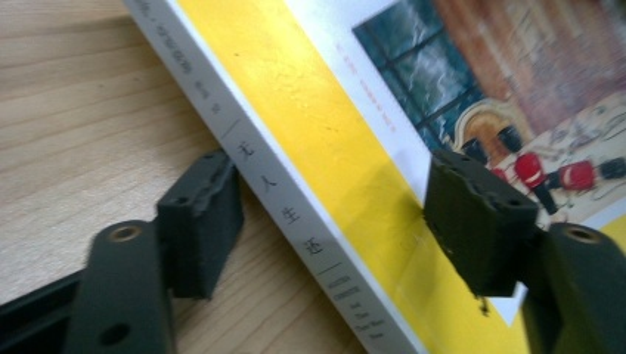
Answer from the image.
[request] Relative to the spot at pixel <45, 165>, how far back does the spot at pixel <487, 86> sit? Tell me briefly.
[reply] By about 6.1 cm.
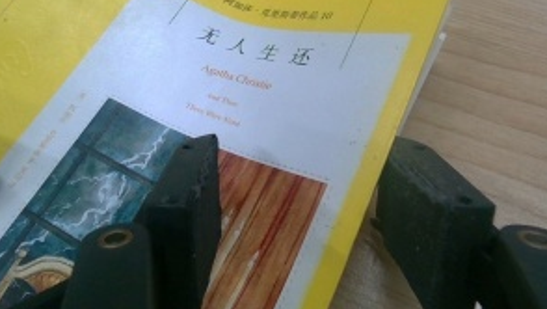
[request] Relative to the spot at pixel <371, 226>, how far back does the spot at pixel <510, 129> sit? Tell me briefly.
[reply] By about 2.0 cm.
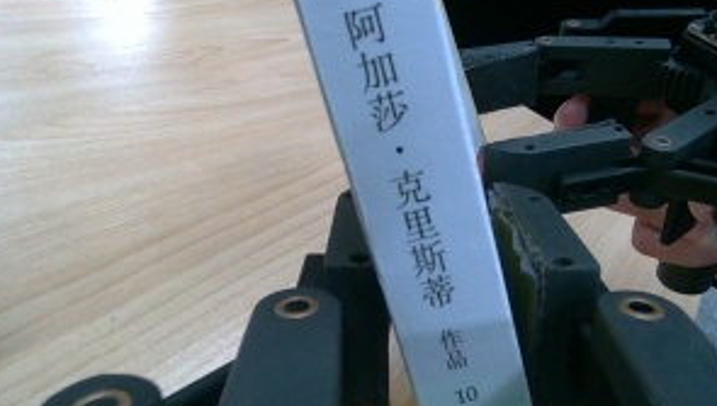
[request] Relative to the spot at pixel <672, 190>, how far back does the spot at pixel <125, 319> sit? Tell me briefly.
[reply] By about 6.4 cm.
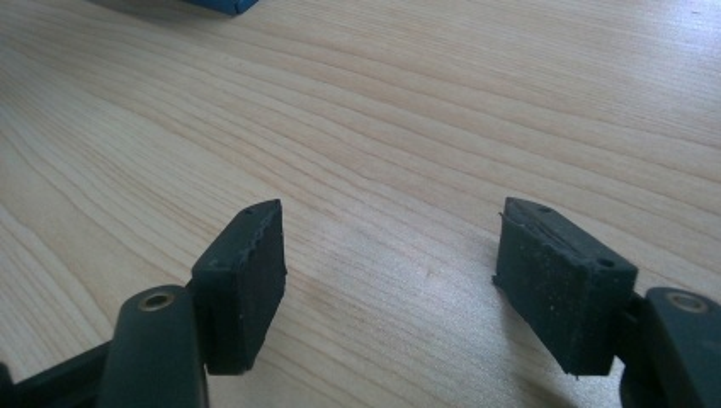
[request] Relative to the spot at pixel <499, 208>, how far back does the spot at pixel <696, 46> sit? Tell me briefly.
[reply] By about 2.0 cm.
